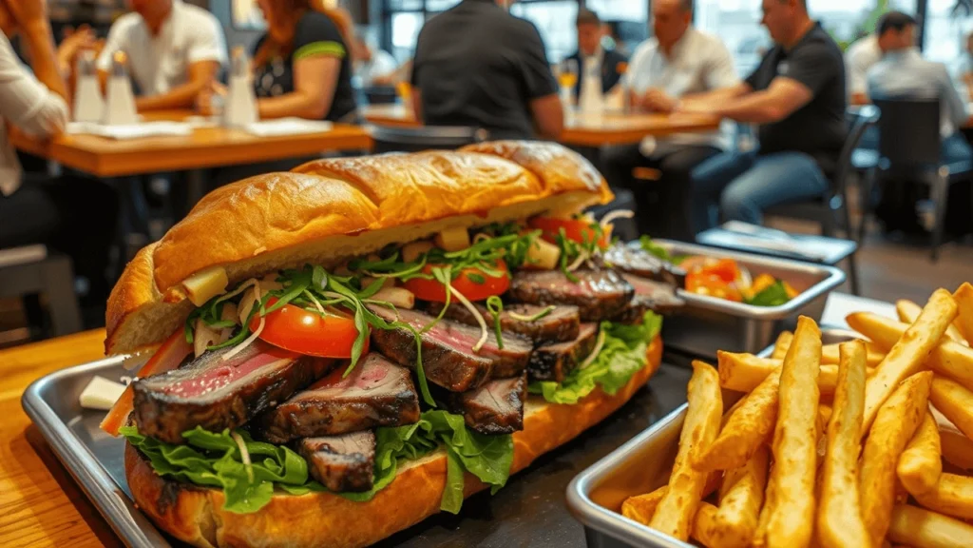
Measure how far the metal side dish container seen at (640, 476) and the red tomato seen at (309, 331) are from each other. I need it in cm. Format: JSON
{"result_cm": 15.8}

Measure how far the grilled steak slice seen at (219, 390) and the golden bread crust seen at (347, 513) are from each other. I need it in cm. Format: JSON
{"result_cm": 7.3}

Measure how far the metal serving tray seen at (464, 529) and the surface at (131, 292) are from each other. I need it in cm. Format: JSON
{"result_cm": 18.2}

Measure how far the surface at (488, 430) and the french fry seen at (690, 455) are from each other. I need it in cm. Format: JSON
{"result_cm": 10.4}

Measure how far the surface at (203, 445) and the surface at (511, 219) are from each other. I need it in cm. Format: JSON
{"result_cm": 30.1}

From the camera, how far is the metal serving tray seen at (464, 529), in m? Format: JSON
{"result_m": 0.519}

